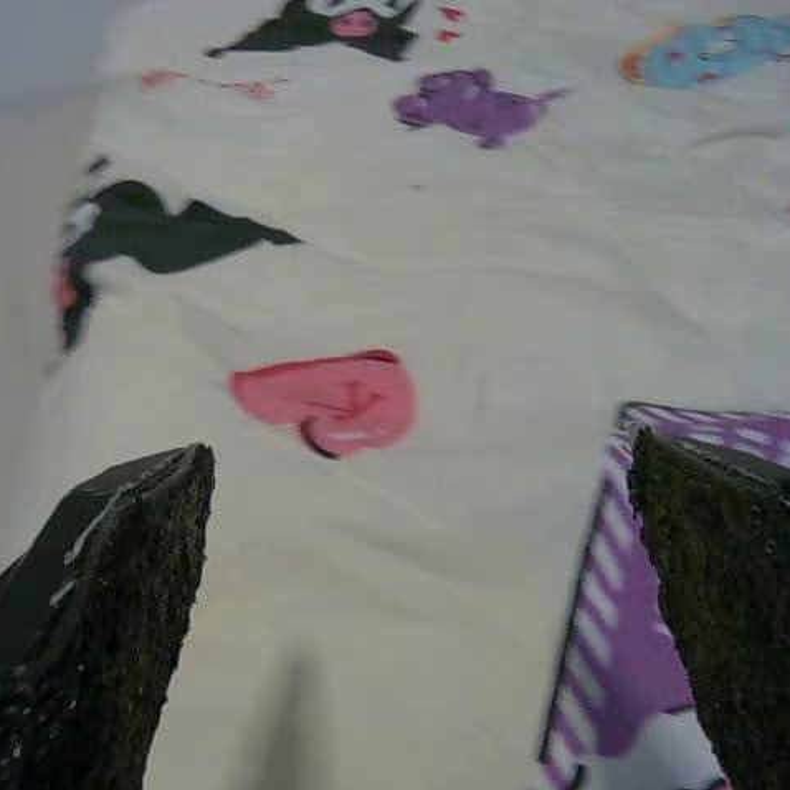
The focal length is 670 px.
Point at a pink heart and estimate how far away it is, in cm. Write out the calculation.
Location: (329, 400)
Edges: (257, 418), (415, 395)
Span in the image = √((415 − 257)² + (418 − 395)²) = 160 px
True span ≈ 6.4 cm
Depth = focal length × true span / span in the image = 670 × 6.4 / 160 = 26.8 cm
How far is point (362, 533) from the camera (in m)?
0.24
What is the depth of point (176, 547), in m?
0.09
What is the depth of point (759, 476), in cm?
7.7
